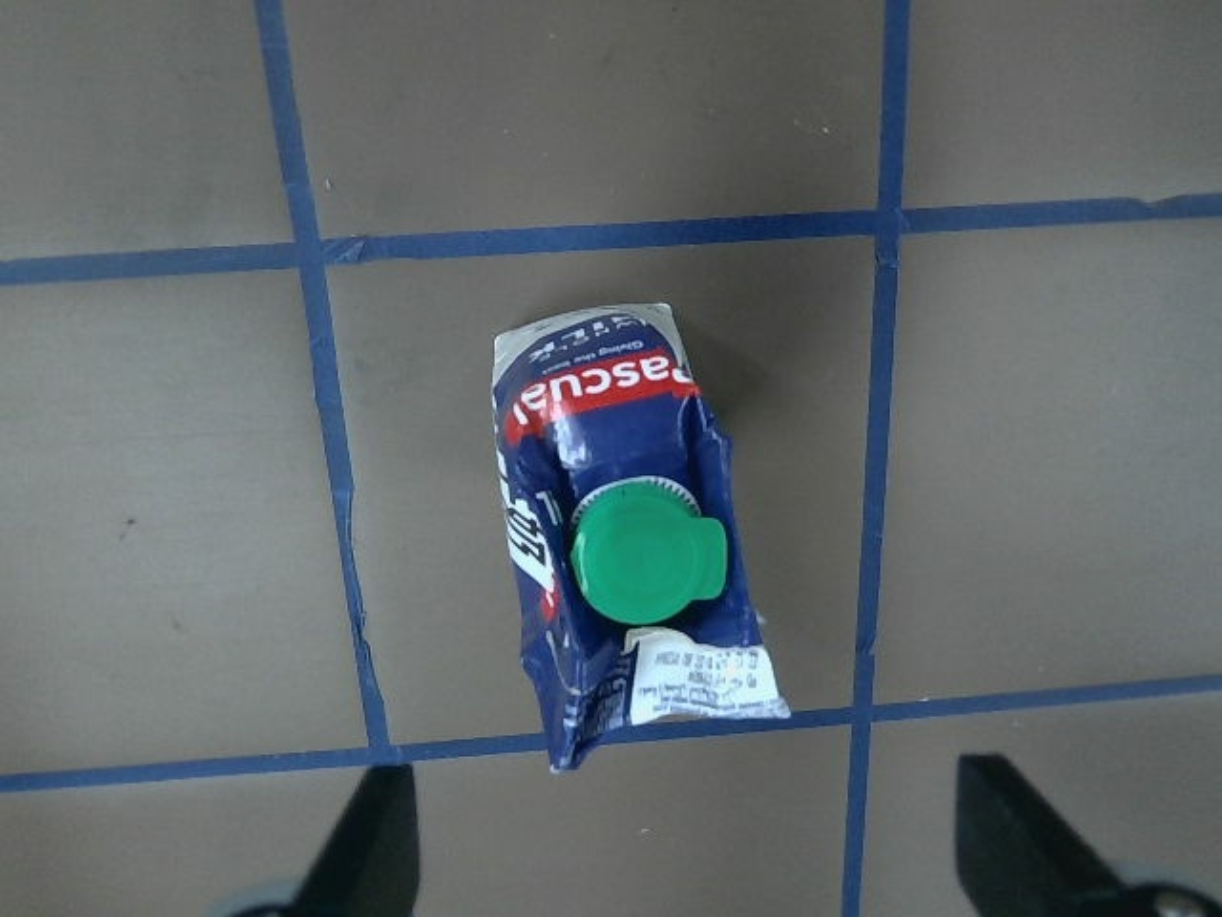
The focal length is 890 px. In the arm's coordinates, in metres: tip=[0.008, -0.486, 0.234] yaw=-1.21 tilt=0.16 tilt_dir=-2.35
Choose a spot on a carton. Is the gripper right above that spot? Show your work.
Carton: at (623, 575)
Going straight down, the gripper lands at: (651, 652)
Error right in the image ~ -0.006 m
Error up in the image ~ 0.020 m
Image right, in the arm's axes = (cos(yaw), sin(yaw)) = (cos(-1.21), sin(-1.21)) = (0.353, -0.936)
Image up, in the arm's axes = (-sin(yaw), cos(yaw)) = (0.936, 0.353)
Move = error right * image right + error up * image up = -0.006 * (0.353, -0.936) + 0.020 * (0.936, 0.353) = (0.017, 0.013) m
New position = tip + move = (0.008, -0.486) + (0.017, 0.013) = (0.025, -0.473) m
Length of the move = sqrt(0.017**2 + 0.013**2) = 0.021 m
Lined up (within 0.02 m)? 0.021 >= 0.02, so no
